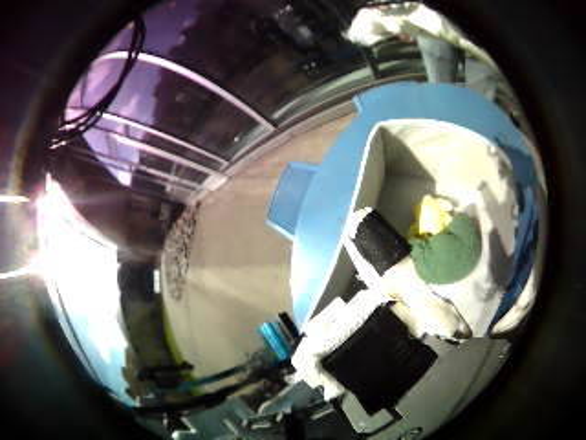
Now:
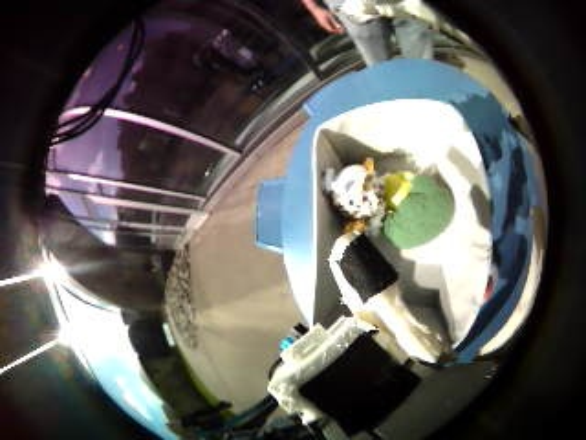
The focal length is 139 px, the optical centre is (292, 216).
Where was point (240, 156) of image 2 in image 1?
[274, 131]
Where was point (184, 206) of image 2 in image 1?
[205, 165]
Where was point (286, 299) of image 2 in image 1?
[280, 283]
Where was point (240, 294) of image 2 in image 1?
[236, 263]
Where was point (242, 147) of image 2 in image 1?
[278, 122]
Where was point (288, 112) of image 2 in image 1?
[334, 100]
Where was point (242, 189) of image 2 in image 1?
[267, 164]
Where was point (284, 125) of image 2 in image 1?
[327, 112]
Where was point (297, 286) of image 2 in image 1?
[297, 278]
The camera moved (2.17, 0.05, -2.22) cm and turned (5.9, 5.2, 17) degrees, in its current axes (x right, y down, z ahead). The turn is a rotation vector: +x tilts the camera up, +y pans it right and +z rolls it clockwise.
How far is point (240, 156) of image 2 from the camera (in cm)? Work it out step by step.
Same point in image 1: (274, 131)
Lens distortion: too large to triangulate
Depth by eye ≈ 159.8 cm
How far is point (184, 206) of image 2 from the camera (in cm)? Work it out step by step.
Same point in image 1: (205, 165)
Lens distortion: too large to triangulate
Depth by eye ≈ 216.1 cm
